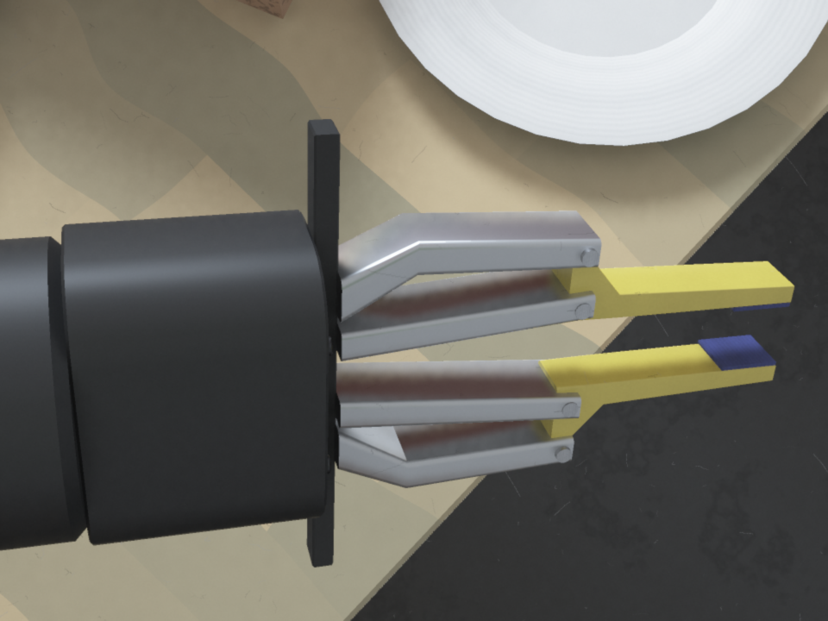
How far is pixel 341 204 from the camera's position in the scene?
1.784 feet

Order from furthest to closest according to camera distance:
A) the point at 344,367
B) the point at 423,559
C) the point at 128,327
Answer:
the point at 423,559 > the point at 344,367 > the point at 128,327

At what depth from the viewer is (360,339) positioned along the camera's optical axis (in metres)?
0.285

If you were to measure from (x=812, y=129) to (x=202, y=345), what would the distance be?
3.564 feet

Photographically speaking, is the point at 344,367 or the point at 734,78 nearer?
the point at 344,367

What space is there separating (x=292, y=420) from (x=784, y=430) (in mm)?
965

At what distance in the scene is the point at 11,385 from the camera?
24.6cm

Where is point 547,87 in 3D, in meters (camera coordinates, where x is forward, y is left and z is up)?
(0.546, -0.062, 0.103)

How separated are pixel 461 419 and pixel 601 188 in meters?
0.267

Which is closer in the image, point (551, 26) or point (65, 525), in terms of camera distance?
point (65, 525)

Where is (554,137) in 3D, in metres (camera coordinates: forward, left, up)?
(0.535, -0.064, 0.079)

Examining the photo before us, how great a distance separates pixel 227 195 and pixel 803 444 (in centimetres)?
78.4

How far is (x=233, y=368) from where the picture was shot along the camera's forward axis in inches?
10.32

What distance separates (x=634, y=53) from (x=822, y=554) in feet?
2.383

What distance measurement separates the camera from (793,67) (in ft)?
1.786

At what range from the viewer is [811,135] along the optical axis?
1.221 meters

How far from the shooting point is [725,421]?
1.152m

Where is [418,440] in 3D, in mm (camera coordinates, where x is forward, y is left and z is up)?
(318, -1, -35)

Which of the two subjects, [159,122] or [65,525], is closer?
[65,525]

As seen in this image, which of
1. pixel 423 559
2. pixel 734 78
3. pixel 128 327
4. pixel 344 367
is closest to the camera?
pixel 128 327

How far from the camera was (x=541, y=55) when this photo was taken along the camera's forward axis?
0.555 m

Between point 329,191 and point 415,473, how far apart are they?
84 millimetres

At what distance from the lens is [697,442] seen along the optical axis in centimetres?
114.7
